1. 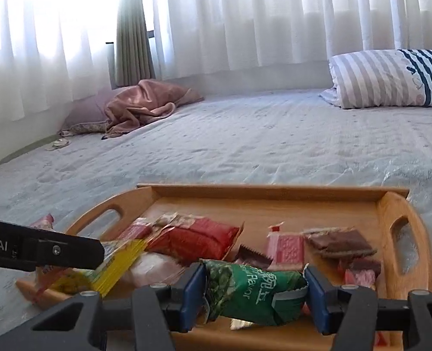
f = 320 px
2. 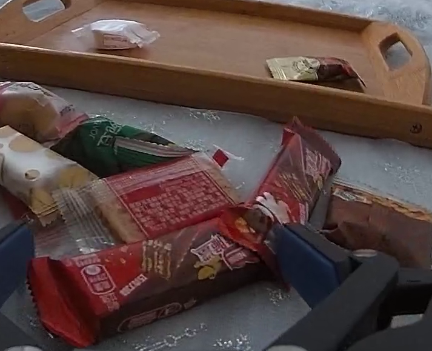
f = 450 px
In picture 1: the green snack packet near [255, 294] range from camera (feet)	0.4
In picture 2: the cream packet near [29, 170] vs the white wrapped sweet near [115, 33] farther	white wrapped sweet
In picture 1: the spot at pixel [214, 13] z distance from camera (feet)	5.2
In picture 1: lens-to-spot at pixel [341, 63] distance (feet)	3.7
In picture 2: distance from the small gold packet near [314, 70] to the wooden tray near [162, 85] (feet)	0.4
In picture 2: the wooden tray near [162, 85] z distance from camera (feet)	0.9
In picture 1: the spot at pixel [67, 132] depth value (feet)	4.4
